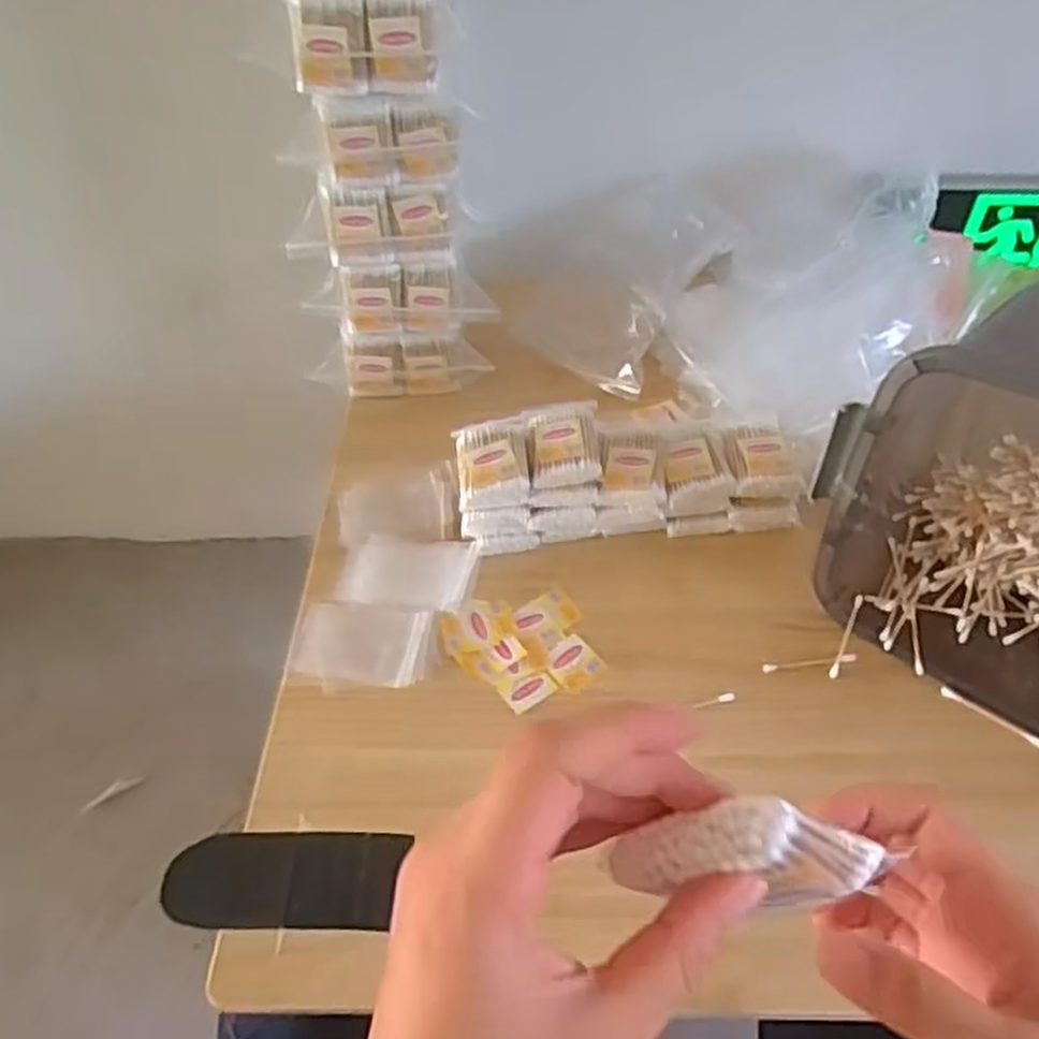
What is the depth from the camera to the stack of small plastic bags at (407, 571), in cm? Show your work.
Edge pixels: (340, 572), (473, 578)
Real size across the view: about 11.2 cm
Apparent size = sqrt((473 - 340)^2 + (578 - 572)^2) = 133 px
Focal length: about 850 px
Depth = focal length * real size / apparent size = 850 * 11.2 / 133 = 71.6 cm
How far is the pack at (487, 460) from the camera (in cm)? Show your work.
Edge pixels: (491, 421), (491, 508)
Real size across the view: about 7.2 cm
Apparent size = 508 - 421 = 87 px
Depth = focal length * real size / apparent size = 850 * 7.2 / 87 = 70.3 cm
